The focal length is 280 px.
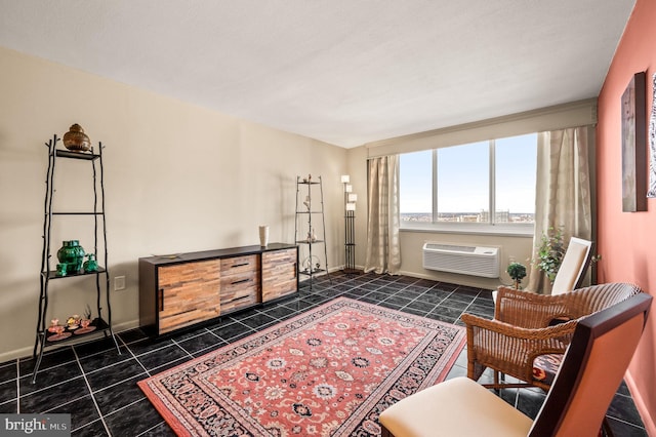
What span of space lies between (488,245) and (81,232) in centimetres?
499

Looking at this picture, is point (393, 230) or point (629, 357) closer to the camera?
point (629, 357)

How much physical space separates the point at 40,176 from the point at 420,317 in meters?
3.88

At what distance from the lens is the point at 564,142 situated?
3.50 metres

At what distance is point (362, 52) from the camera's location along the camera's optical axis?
2344 millimetres

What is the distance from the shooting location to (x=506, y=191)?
4109 millimetres

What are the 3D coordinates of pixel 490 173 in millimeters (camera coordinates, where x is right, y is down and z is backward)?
(2473, -679, -4242)

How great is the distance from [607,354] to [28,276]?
3.66m

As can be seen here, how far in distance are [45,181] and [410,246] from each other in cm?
481

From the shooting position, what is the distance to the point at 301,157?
4.82 meters

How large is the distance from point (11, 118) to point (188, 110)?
1.48 metres

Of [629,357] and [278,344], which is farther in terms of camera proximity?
[278,344]

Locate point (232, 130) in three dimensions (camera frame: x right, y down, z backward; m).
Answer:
(-1.31, -1.19, -3.79)

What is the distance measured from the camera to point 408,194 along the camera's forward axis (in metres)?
5.19

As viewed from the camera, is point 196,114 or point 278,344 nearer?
point 278,344

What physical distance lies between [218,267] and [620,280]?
3.65m

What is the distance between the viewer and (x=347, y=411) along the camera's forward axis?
1676mm

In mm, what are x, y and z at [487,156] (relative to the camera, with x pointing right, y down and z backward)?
(2440, -949, -4266)

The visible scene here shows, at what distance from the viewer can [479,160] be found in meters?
4.36

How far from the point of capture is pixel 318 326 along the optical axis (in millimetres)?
2908

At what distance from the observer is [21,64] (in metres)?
2.30

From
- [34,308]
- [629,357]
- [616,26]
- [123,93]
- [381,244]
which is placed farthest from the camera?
[381,244]

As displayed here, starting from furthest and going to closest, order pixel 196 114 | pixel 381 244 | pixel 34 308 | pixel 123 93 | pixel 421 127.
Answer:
1. pixel 381 244
2. pixel 421 127
3. pixel 196 114
4. pixel 123 93
5. pixel 34 308
